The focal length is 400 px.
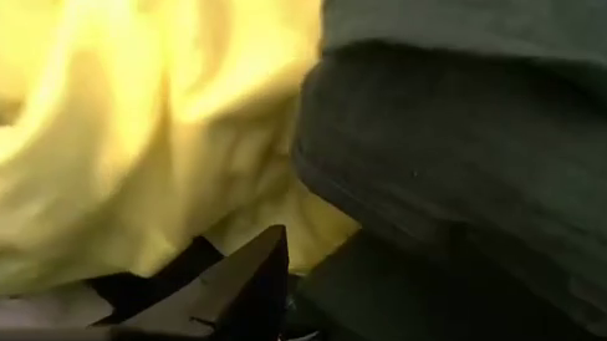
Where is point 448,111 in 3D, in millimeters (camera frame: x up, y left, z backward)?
(13, -33, -89)

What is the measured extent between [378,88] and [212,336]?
0.063m

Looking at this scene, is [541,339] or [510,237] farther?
[510,237]

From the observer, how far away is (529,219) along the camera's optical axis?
8.5cm

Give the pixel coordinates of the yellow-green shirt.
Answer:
(93, 132)

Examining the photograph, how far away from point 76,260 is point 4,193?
3.6cm

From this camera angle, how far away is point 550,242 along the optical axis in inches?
3.31

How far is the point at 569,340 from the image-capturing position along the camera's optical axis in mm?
58

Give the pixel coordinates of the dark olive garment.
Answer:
(491, 171)

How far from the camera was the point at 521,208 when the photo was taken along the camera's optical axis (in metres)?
0.085

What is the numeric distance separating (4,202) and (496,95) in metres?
0.131

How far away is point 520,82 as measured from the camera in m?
0.087

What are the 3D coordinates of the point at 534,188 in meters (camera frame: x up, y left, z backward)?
(-0.004, -0.051, -0.085)

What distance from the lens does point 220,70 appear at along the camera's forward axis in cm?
11.7

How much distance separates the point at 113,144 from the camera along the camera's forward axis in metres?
0.119

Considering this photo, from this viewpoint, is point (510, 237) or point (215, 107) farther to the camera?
point (215, 107)

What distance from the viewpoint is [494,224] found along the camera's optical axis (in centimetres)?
8.7

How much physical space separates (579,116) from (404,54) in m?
0.042

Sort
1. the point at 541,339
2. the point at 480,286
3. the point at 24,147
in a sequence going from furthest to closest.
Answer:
the point at 24,147
the point at 480,286
the point at 541,339
